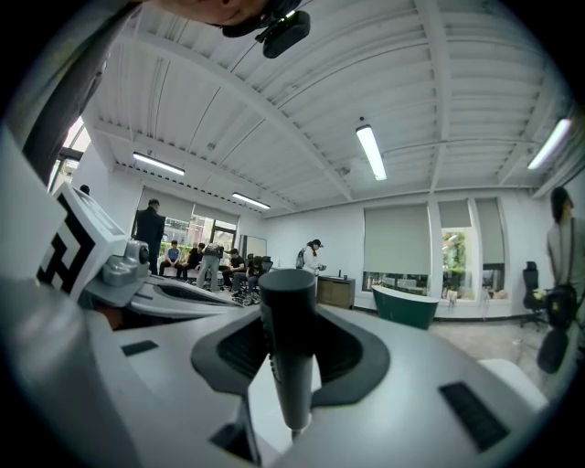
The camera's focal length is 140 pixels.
Q1. depth of point 325,161
[m] Reply in plain English.
A1. Maybe 2.30 m.

Q2. Judging from the image, how far is point 325,161 from point 326,207? [m] Reply in plain English.
A2. Just about 1.93 m.

Q3. So how far away from us is point 378,281 in this picture? [m] Reply in plain English.
A3. I'd estimate 2.95 m.

Q4. Can you tell how far point 201,222 is from the camera? [m] Reply in plain English.
A4. The depth is 4.22 m.

